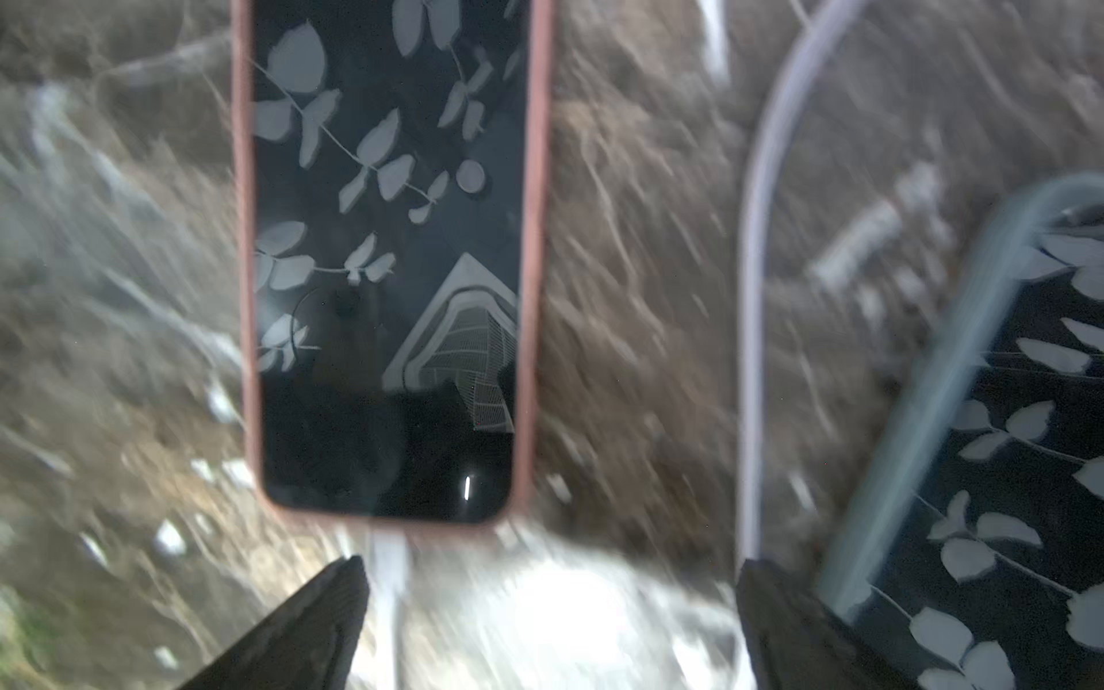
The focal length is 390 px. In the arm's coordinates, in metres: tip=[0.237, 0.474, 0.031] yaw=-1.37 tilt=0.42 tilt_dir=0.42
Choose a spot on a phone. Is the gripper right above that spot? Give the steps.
Phone: at (393, 96)
Going straight down, the gripper lands at: (553, 542)
Gap right in the picture ≈ -0.043 m
Gap up in the picture ≈ 0.112 m
Picture right, in the arm's axes = (cos(yaw), sin(yaw)) = (cos(-1.37), sin(-1.37)) = (0.199, -0.980)
Picture up, in the arm's axes = (-sin(yaw), cos(yaw)) = (0.980, 0.199)
Move = gap right × picture right + gap up × picture up = -0.043 × (0.199, -0.980) + 0.112 × (0.980, 0.199) = (0.101, 0.064) m
Goal = tip + move = (0.237, 0.474) + (0.101, 0.064) = (0.338, 0.538) m
Length of the move = √(0.101² + 0.064²) = 0.120 m
Lined up (within 0.02 m)? 0.120 ≥ 0.02, so no
